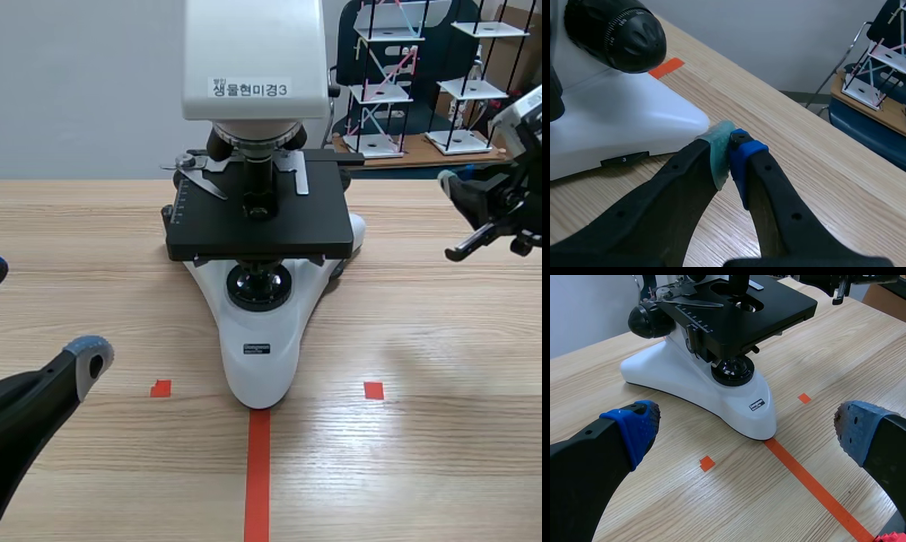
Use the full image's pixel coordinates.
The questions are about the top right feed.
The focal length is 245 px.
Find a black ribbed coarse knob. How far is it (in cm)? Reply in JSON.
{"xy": [595, 20], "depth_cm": 16.0}
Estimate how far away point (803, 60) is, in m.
1.23
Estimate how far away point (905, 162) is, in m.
0.95
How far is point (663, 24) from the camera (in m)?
0.44
